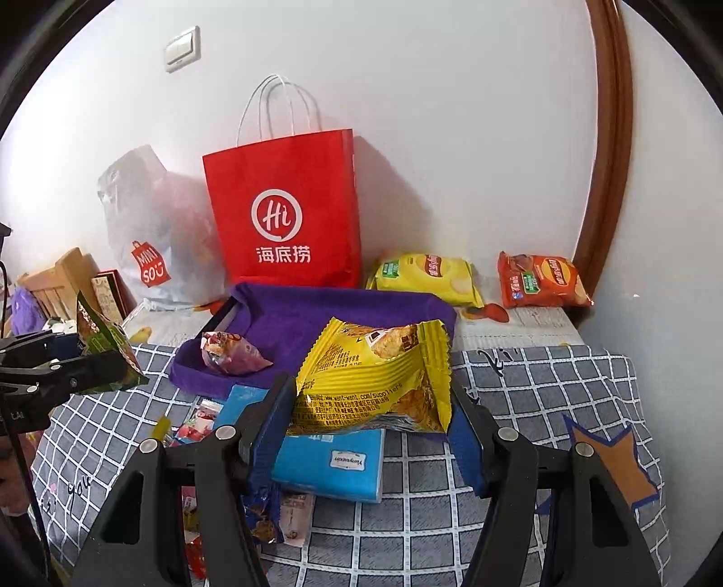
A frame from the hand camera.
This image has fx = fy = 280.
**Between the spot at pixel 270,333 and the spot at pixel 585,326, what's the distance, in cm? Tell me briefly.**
Estimated: 62.7 centimeters.

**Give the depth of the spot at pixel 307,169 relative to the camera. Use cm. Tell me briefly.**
The spot at pixel 307,169 sits about 33.7 centimeters away.

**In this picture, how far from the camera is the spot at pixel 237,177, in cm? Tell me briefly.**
34.8 centimeters, roughly.

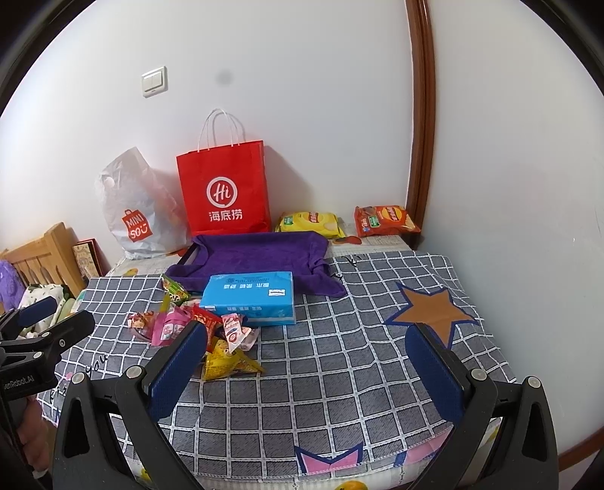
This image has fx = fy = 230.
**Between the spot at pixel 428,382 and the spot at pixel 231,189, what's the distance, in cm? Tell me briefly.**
Estimated: 58.2 centimeters.

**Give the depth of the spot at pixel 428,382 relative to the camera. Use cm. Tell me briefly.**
The spot at pixel 428,382 sits about 7.7 centimeters away.

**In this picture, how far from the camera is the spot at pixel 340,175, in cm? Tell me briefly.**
66.8 centimeters, roughly.

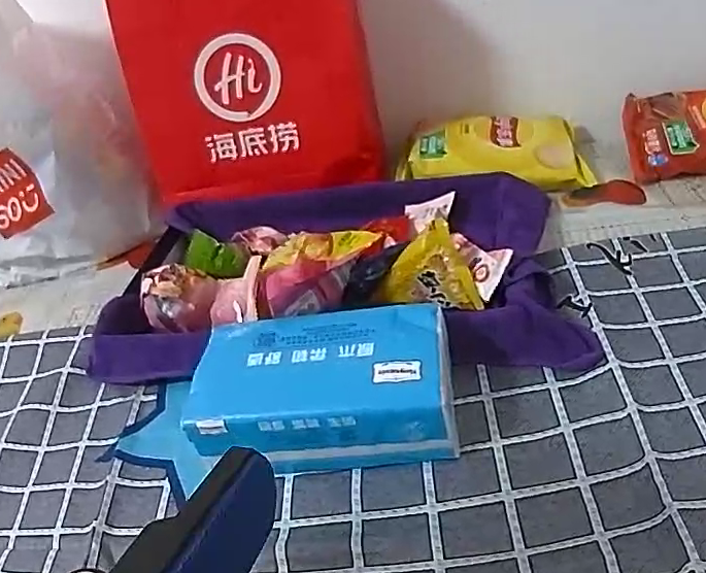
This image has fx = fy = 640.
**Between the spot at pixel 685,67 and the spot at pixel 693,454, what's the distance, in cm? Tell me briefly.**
Estimated: 47.8 centimeters.

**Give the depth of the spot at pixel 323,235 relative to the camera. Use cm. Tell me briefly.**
The spot at pixel 323,235 sits about 45.9 centimeters away.

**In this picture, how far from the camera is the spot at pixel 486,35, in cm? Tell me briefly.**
61.1 centimeters, roughly.

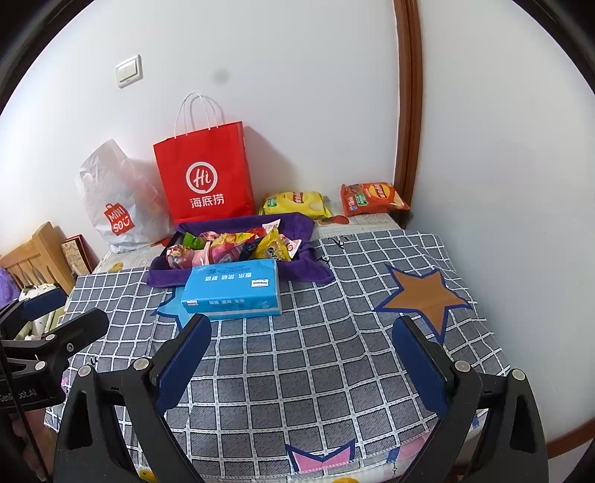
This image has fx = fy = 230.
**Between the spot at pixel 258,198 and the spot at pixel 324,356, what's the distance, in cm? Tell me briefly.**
Estimated: 51.8 centimeters.

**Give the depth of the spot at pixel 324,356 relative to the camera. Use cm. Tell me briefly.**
The spot at pixel 324,356 sits about 29.2 centimeters away.

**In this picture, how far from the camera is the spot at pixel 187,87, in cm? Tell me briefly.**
43.2 centimeters, roughly.

